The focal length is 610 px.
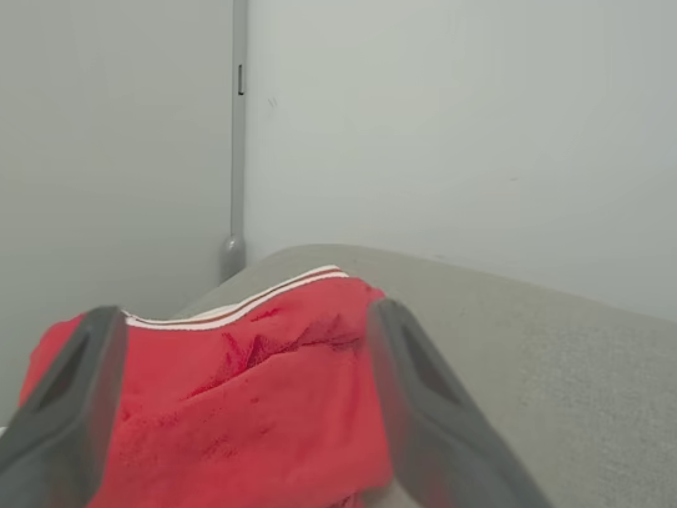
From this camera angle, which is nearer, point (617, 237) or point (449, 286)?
point (449, 286)

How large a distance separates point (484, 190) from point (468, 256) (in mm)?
80

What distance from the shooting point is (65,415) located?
0.246ft

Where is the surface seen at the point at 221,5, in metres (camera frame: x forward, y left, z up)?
(0.696, 0.134, 0.281)

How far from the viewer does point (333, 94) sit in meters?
0.731

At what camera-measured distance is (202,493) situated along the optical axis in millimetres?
237

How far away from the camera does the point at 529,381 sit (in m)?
0.376

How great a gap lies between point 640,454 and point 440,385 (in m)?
0.288

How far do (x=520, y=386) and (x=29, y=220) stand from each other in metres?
0.418

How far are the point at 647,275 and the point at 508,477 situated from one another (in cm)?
66.2

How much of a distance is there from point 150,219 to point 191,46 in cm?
19.3

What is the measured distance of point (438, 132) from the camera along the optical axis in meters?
0.699

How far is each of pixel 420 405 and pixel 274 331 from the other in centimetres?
24.1

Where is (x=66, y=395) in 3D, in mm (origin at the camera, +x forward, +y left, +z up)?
(80, 37, -19)

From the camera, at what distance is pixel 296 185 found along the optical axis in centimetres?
79.3

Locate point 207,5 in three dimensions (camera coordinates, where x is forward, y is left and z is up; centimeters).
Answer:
(67.5, 14.5, 27.3)

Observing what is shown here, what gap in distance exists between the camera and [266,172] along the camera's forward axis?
805 millimetres

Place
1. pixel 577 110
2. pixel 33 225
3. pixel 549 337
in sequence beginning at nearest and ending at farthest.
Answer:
pixel 549 337
pixel 33 225
pixel 577 110

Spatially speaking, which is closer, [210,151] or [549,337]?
[549,337]

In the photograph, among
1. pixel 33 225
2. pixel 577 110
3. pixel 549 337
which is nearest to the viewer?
pixel 549 337

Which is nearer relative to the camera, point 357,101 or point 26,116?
point 26,116

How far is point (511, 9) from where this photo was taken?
2.066 feet

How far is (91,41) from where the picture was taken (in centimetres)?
53.7
